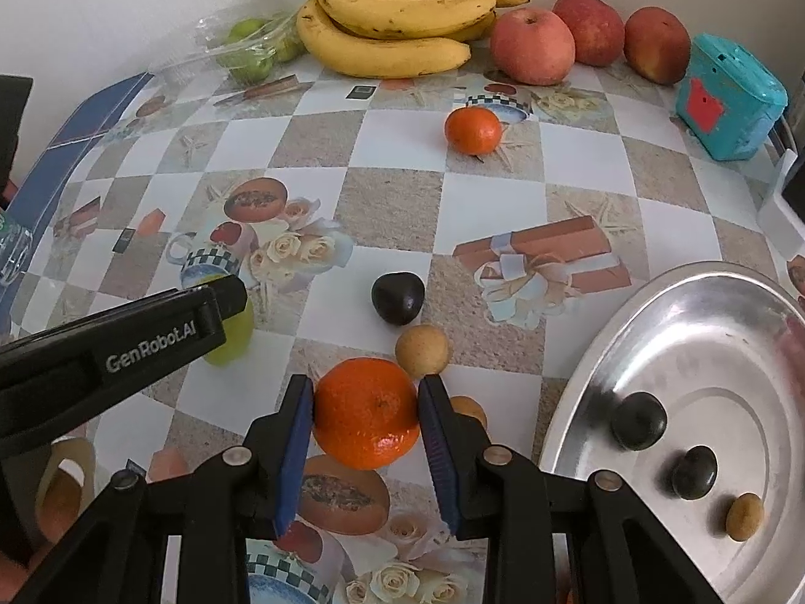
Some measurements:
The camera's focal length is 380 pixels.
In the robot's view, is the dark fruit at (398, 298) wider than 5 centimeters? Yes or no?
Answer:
no
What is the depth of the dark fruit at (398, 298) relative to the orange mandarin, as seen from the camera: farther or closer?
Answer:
farther
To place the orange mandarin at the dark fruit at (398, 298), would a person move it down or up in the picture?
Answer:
up
